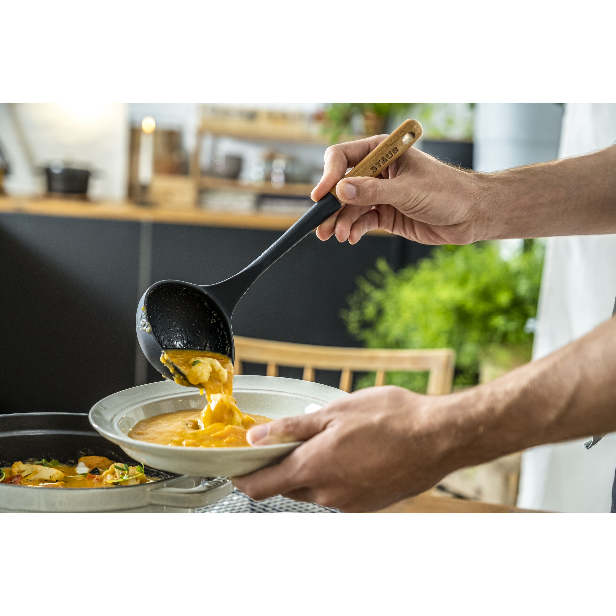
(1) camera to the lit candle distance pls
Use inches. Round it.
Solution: 112 in.
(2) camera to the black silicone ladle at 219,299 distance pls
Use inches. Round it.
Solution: 32 in.
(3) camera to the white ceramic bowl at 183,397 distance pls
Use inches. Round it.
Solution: 33 in.
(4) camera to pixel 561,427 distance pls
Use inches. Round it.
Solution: 26 in.
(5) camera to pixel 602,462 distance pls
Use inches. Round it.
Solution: 50 in.
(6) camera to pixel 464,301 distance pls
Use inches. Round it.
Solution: 64 in.
